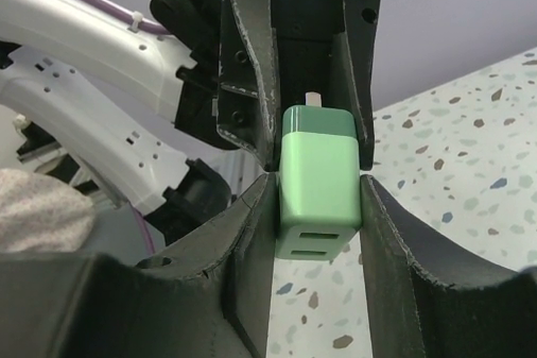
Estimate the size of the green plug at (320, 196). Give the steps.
Actual size ≈ 5.4 cm
Opposite edges: (318, 259), (323, 107)
Size in pixels = sqrt((323 - 318)^2 + (259 - 107)^2) = 152 px
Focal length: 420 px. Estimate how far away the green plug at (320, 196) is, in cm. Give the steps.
Depth = focal length * actual size / size in pixels = 420 * 5.4 / 152 = 14.9 cm
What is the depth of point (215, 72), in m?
0.316
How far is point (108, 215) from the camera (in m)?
0.762
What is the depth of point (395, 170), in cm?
56.6
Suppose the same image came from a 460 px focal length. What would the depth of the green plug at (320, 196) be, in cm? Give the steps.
Depth = focal length * actual size / size in pixels = 460 * 5.4 / 152 = 16.3 cm
